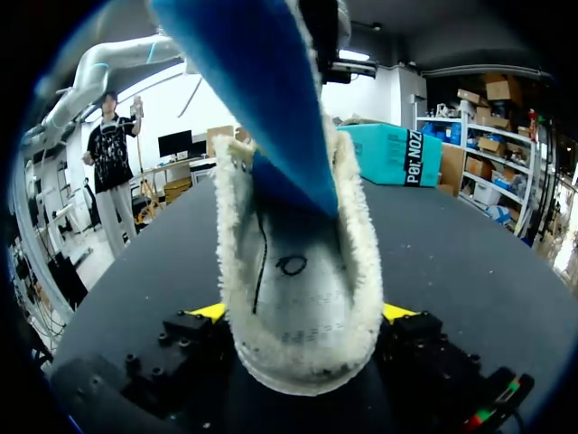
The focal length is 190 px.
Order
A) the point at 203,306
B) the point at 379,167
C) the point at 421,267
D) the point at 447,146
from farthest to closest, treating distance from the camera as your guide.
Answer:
1. the point at 447,146
2. the point at 379,167
3. the point at 421,267
4. the point at 203,306

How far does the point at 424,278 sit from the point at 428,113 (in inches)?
173.16

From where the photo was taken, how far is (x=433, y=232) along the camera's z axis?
208 millimetres

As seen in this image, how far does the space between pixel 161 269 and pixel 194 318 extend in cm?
12.3

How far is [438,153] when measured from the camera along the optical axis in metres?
0.391

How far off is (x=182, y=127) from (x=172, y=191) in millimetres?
1166

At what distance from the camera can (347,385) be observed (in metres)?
0.070

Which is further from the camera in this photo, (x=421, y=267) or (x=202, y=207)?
(x=202, y=207)

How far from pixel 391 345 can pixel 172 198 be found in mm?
3146

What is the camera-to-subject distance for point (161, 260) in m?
0.162

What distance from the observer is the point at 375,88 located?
2.777m

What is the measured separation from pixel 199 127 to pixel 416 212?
3.424 meters

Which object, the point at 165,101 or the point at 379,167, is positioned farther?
the point at 165,101

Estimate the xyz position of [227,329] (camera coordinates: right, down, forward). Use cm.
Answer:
(-3.7, 4.9, 8.1)

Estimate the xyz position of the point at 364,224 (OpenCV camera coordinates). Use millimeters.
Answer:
(32, -4, 93)

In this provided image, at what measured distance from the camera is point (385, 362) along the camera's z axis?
6.8cm

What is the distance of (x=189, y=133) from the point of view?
2320mm

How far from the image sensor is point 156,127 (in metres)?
2.255

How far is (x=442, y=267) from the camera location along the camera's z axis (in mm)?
147

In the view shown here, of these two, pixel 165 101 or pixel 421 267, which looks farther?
pixel 165 101

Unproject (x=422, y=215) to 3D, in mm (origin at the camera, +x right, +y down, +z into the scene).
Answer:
(193, -26, 258)

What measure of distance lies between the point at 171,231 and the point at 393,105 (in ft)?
14.200

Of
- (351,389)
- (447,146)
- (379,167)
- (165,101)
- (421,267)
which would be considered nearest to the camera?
(351,389)
